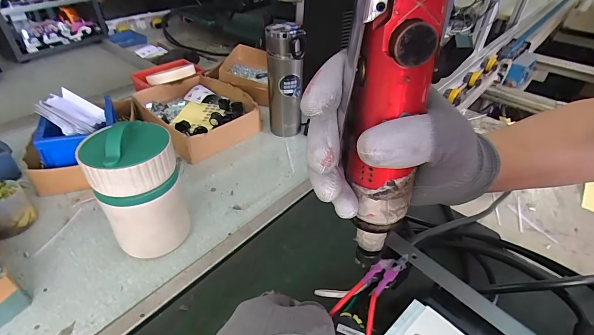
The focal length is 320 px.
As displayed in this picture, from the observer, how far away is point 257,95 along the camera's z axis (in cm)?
74.2

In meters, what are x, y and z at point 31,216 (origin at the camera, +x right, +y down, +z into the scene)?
(-0.373, 0.068, 0.450)

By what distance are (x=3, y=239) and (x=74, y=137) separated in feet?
0.525

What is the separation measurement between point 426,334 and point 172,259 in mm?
325

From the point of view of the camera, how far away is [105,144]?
338 millimetres

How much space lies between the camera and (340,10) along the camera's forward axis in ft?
1.968

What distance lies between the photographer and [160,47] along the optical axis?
1163 millimetres

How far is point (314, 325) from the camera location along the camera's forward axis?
181 mm

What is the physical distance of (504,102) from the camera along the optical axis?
3.701 feet

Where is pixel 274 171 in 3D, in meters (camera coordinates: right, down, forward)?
(-0.040, 0.008, 0.568)

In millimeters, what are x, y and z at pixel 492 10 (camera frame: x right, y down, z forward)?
(567, -457, 930)

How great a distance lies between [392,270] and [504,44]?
138.6 centimetres

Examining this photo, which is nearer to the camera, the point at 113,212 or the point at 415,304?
the point at 415,304

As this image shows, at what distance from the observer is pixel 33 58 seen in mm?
918

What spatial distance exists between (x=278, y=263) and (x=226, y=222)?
114 mm

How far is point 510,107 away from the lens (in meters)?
1.113

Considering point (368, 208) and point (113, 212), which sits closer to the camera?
point (368, 208)

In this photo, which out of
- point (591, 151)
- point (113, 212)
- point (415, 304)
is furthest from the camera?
point (113, 212)

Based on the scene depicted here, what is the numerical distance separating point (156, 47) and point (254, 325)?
1.204m

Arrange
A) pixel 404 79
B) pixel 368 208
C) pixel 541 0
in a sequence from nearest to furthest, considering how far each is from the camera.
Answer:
1. pixel 404 79
2. pixel 368 208
3. pixel 541 0

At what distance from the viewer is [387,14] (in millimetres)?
134

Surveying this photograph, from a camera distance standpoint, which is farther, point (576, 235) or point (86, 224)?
point (576, 235)

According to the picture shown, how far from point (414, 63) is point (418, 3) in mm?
23
